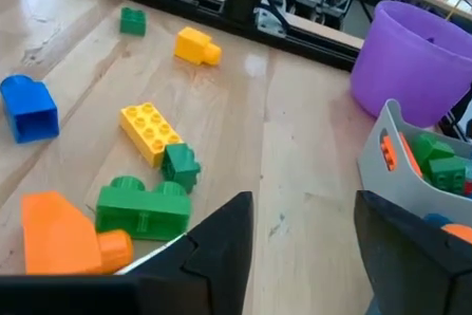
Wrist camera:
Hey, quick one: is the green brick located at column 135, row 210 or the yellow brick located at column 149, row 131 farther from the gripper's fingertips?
yellow brick

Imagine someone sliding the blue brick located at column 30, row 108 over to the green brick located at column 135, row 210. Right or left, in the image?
right

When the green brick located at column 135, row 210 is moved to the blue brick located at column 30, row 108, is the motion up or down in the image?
up

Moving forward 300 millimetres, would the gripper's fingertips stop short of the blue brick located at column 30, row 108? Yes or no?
No

